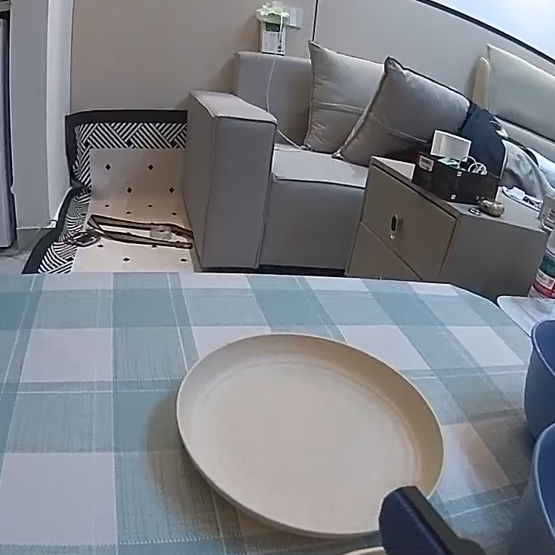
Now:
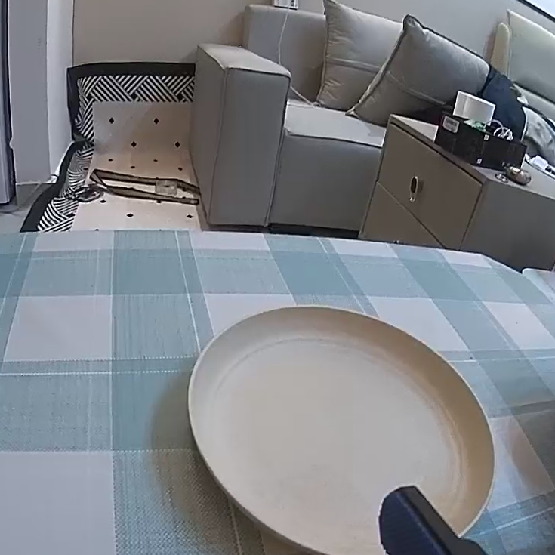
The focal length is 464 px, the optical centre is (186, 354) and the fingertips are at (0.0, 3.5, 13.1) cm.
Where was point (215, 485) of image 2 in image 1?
[200, 477]
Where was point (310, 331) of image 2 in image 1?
[285, 355]
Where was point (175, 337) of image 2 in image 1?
[166, 361]
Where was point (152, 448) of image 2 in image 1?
[147, 450]
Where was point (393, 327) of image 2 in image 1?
[358, 350]
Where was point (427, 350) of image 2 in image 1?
[387, 369]
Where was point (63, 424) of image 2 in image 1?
[72, 431]
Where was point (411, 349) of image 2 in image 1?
[373, 368]
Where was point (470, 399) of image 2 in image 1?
[425, 409]
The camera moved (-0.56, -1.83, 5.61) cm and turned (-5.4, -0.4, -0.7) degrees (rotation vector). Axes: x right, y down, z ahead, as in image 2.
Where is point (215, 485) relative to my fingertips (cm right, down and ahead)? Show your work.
In image 1: (200, 477)
Lens distortion: small
With the camera's turn undone = (200, 477) rotated by (5.4, 0.4, 0.7) degrees = (202, 431)
Disparity in y = 431 - 485 = -54 px
Pixels from centre = 431 - 354 = 77 px
Depth = (focal length * move down - pixels from centre * move ahead) / disparity = (464 * (-1.83) - 77 * 5.61) / (-54) = (-849.12 - 431.97) / (-54) = -1281.09 / (-54) = 23.7 cm
Right of the camera ~ 1.5 cm
Down from the camera ~ 6.9 cm
From the fingertips = (right, down, depth) - fingertips = (1.5, 6.9, 23.7) - (0.0, 3.5, 13.1) = (1.5, 3.4, 10.6) cm
Between the fingers? no
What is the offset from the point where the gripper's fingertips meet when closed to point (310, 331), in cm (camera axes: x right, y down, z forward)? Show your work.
In image 1: (285, 355)
Lens distortion: too large to triangulate
Depth ~ 32.9 cm
Right of the camera ~ 9.0 cm
Down from the camera ~ -1.7 cm
From the fingertips = (right, down, depth) - fingertips = (9.0, -1.7, 32.9) - (0.0, 3.5, 13.1) = (9.0, -5.2, 19.8) cm
Between the fingers? no
